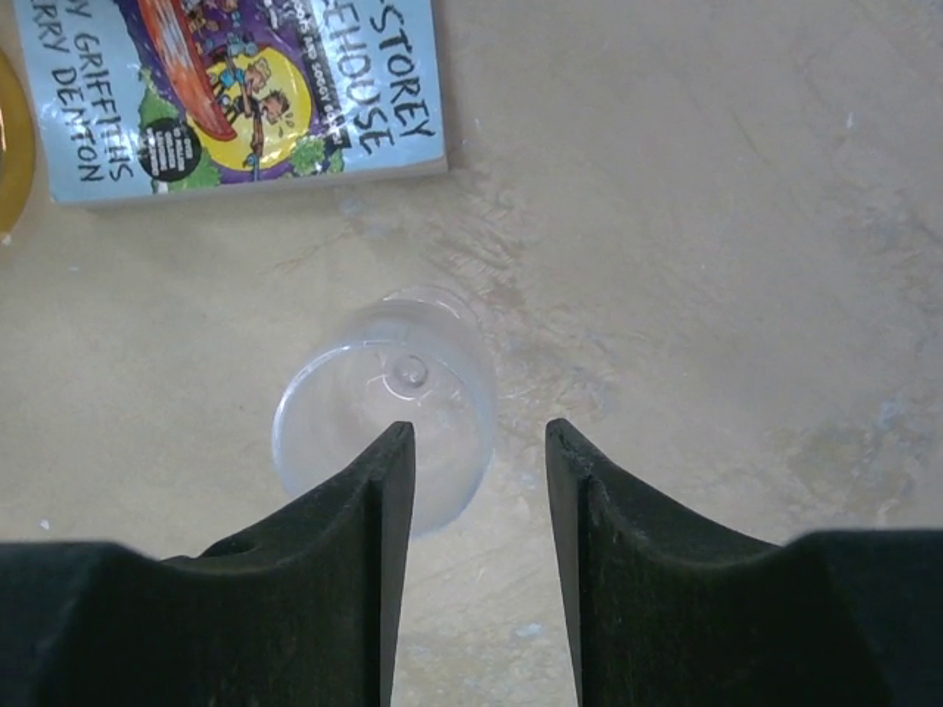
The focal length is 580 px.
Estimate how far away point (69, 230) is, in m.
0.311
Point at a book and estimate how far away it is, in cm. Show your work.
Location: (165, 96)
Endpoints: (34, 103), (437, 72)
Span in the image = √((437 − 34)² + (103 − 72)²) = 404 px
Real span ≈ 19.7 cm
Distance = focal length × real span ÷ span in the image = 580 × 19.7 ÷ 404 = 28.3 cm
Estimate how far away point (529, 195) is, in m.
0.319
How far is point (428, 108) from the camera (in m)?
0.284
